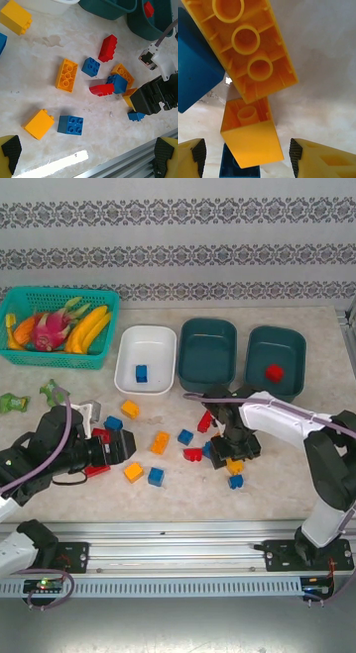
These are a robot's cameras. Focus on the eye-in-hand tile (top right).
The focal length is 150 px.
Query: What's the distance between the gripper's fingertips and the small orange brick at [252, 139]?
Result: 0.3 inches.
